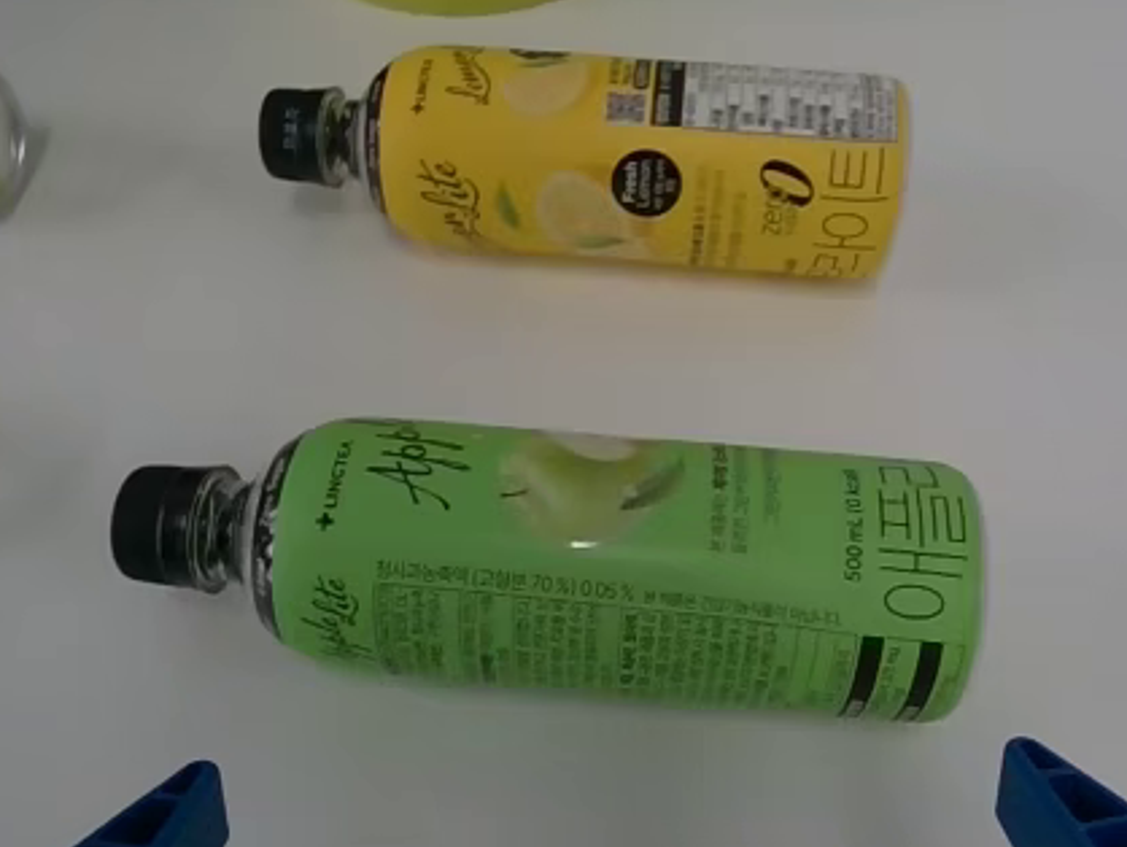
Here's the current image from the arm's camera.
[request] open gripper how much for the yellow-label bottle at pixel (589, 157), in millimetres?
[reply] about 62 millimetres
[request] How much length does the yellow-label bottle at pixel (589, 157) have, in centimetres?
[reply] about 20.4 centimetres
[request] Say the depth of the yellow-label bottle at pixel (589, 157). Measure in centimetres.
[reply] about 31.7 centimetres
